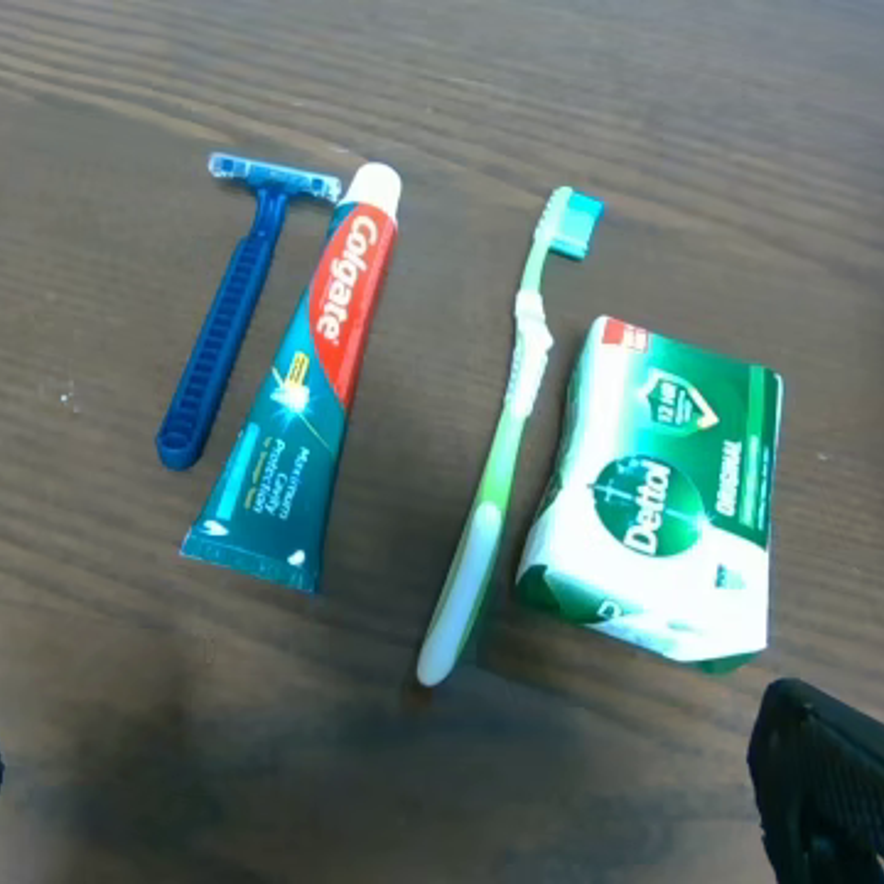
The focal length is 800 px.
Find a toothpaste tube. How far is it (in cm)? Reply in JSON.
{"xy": [259, 531], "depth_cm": 20.3}
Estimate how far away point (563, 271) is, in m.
0.272
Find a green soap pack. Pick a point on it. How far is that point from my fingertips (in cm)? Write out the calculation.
Where the fingertips would meet: pixel (346, 727), depth ≈ 9.5 cm
Green soap pack: pixel (647, 551), depth ≈ 18.7 cm
Ahead = object depth - fingertip depth = 18.7 - 9.5 = 9.2 cm
Right of the fingertips ≈ 7.0 cm
Down from the fingertips ≈ -0.9 cm
Distance = sqrt(ahead^2 + right^2 + down^2) = sqrt(9.2^2 + 7.0^2 + (-0.9)^2) = 11.6 cm
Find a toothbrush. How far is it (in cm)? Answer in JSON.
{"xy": [570, 217], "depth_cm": 27.7}
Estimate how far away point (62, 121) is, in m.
0.289
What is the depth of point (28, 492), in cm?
21.1
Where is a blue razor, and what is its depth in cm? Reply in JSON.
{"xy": [281, 182], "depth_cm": 27.1}
